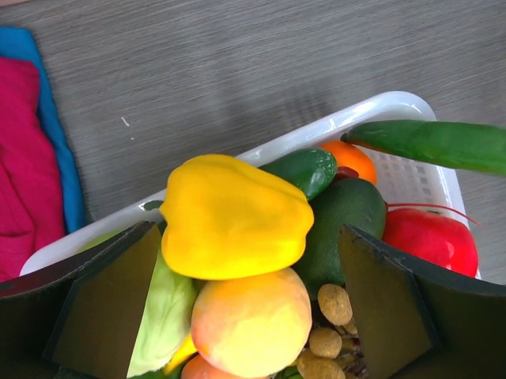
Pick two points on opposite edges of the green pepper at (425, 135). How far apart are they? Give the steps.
True size: about 2.8 cm
Edges: (422, 161), (428, 121)
Size in pixels = sqrt((428 - 422)^2 + (161 - 121)^2) = 40 px
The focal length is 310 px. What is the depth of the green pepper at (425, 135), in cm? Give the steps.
Depth = focal length * true size / size in pixels = 310 * 2.8 / 40 = 21.7 cm
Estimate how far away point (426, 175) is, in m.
0.25
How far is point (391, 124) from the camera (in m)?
0.24
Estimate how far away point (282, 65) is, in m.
0.31
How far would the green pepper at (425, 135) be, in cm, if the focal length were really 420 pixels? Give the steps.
Depth = focal length * true size / size in pixels = 420 * 2.8 / 40 = 29.4 cm
